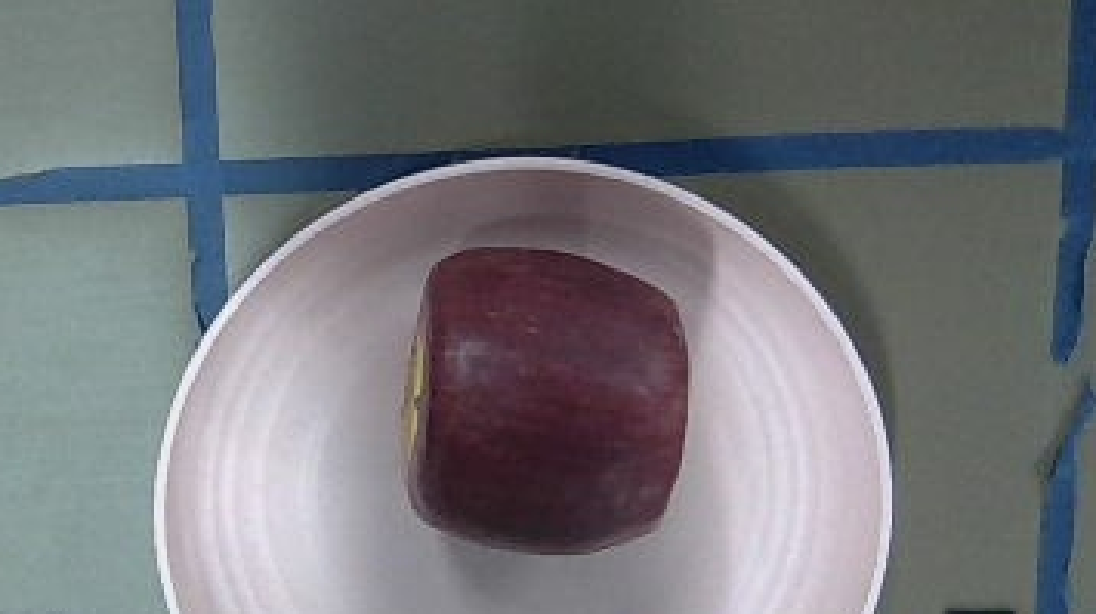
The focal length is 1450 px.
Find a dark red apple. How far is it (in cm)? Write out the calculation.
Pixel: (548, 365)
Edge pixels: (548, 251), (548, 550)
Span in the image = 550 - 251 = 299 px
Physical span ≈ 7.1 cm
Distance from the camera = focal length * physical span / span in the image = 1450 * 7.1 / 299 = 34.4 cm
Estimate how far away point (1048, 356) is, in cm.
40.7
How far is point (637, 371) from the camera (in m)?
0.330
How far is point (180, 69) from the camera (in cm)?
39.1
